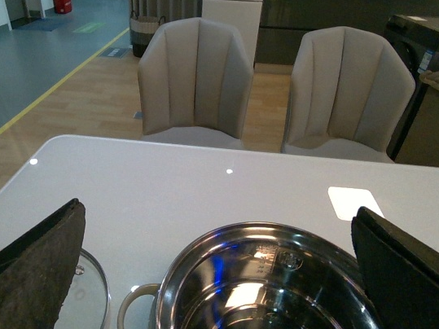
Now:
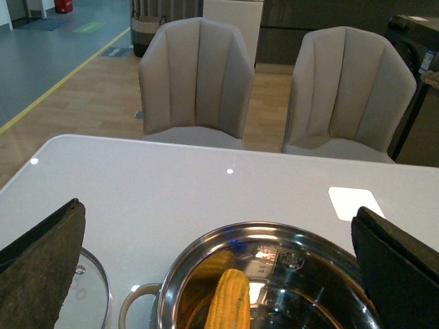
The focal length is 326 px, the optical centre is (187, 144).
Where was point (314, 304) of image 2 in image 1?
[313, 304]
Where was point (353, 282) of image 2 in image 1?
[352, 282]
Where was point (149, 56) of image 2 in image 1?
[148, 56]
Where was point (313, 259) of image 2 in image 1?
[312, 259]
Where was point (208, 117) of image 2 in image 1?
[207, 117]
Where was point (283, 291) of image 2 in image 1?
[281, 291]
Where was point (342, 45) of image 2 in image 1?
[341, 45]
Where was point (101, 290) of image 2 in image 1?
[100, 290]
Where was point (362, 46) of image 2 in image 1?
[360, 45]
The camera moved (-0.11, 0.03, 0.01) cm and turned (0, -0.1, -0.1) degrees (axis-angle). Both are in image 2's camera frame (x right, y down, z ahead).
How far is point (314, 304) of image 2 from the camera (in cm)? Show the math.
Same point in image 1: (313, 304)
Lens distortion: small
Corrected for the turn = (313, 304) rotated by (0, 0.1, 0.1) degrees = (313, 304)
Shift in x = 313 − 314 = -1 px, too small to triangulate
Estimated depth ≈ 38.6 cm
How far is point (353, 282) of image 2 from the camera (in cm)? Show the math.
Same point in image 1: (352, 282)
Lens distortion: small
Corrected for the turn = (352, 282) rotated by (0, 0.1, 0.1) degrees = (352, 282)
Shift in x = 352 − 353 = -1 px, too small to triangulate
Estimated depth ≈ 34.2 cm
